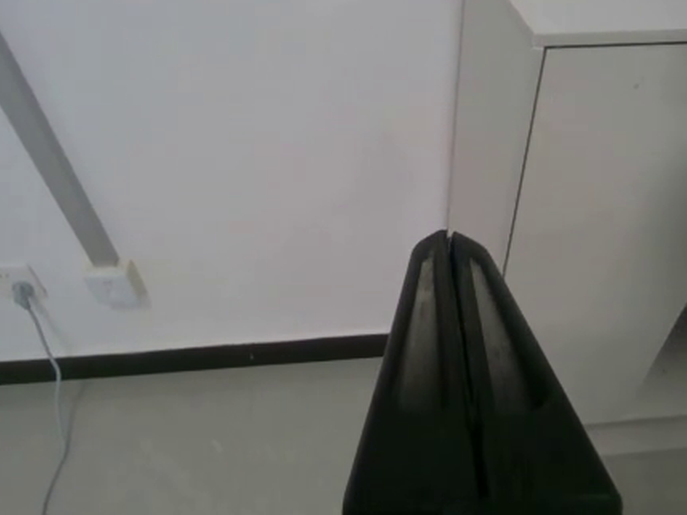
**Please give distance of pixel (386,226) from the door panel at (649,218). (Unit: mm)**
~382 mm

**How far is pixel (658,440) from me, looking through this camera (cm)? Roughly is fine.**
~79 cm

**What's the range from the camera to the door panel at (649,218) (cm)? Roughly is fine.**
~44 cm

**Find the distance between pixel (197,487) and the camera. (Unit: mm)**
~830 mm

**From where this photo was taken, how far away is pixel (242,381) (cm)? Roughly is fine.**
~95 cm

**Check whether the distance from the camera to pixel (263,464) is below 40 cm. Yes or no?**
no

